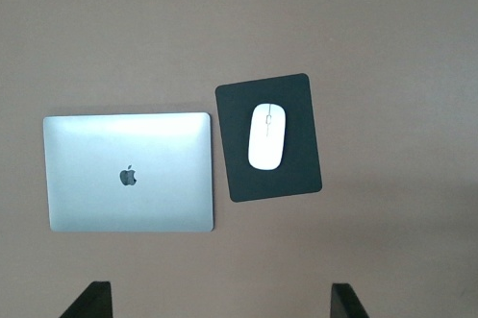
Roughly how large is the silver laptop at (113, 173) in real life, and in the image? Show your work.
Real span ≈ 30.3 cm
Endpoints: (46, 175), (211, 171)
Span in pixels = √((211 − 46)² + (175 − 171)²) = 165 px
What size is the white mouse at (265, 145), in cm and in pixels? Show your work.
Real span ≈ 11.4 cm
Endpoints: (263, 169), (269, 103)
Span in pixels = √((269 − 263)² + (169 − 103)²) = 66 px
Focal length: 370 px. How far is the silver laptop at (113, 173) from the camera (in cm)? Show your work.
Depth = focal length × real span ÷ span in pixels = 370 × 30.3 ÷ 165 = 67.9 cm
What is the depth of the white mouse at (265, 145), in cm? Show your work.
Depth = focal length × real span ÷ span in pixels = 370 × 11.4 ÷ 66 = 63.9 cm
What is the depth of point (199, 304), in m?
0.69
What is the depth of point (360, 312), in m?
0.13
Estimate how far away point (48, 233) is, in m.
0.69
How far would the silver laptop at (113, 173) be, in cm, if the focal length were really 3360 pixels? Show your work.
Depth = focal length × real span ÷ span in pixels = 3360 × 30.3 ÷ 165 = 617.0 cm
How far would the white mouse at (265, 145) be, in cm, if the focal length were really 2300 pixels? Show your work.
Depth = focal length × real span ÷ span in pixels = 2300 × 11.4 ÷ 66 = 397.3 cm
